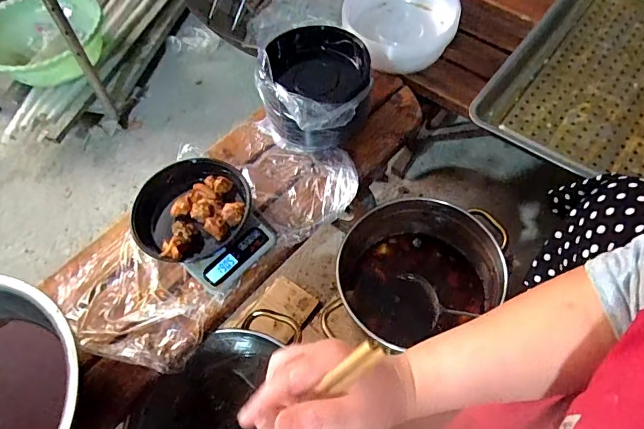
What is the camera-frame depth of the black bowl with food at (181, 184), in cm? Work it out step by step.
Edge pixels: (131, 209), (251, 209)
Real span parallel to the image plane ≈ 20.7 cm
Span in the image = 251 - 131 = 120 px
Focal length ≈ 430 px
Depth = focal length × real span / span in the image = 430 × 20.7 / 120 = 74.2 cm
